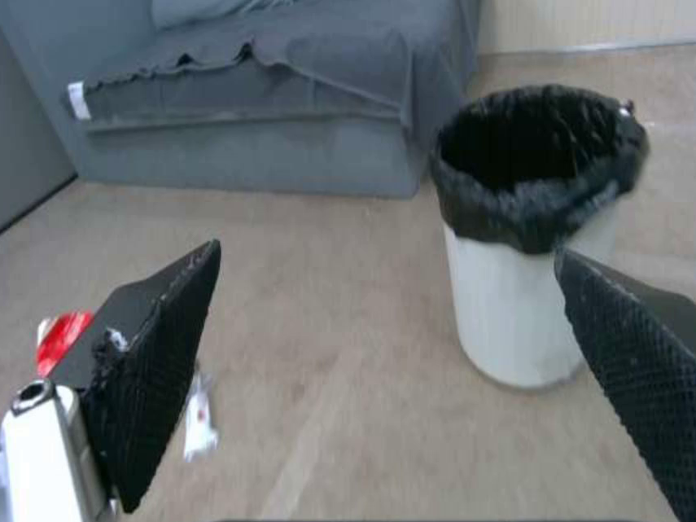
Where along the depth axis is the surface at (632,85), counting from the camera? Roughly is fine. 107 centimetres.
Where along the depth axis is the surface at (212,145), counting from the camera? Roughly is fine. 114 centimetres.
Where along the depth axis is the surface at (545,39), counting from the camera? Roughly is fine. 133 centimetres.
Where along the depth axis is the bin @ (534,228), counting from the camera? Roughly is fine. 41 centimetres.
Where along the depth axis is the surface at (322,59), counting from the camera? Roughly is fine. 86 centimetres.
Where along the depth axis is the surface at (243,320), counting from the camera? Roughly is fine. 81 centimetres.
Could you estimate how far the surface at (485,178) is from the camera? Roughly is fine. 63 centimetres.
